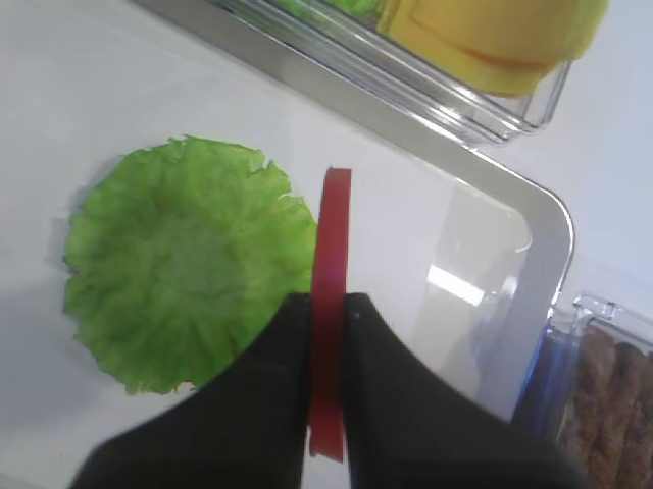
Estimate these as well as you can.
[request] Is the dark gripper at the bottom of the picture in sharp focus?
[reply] No, it's blurry.
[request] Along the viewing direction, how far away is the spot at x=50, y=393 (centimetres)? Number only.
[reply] 23.2
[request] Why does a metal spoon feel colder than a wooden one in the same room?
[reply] Metal conducts heat away from your hand faster than wood does.
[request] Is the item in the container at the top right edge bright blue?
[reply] No, it's yellow.
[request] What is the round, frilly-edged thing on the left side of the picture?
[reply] A green lettuce leaf
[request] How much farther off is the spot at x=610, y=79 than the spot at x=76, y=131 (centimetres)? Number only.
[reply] 8.8
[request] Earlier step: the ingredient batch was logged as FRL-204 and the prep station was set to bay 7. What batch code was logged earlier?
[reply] FRL-204
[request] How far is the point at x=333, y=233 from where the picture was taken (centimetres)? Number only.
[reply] 11.9
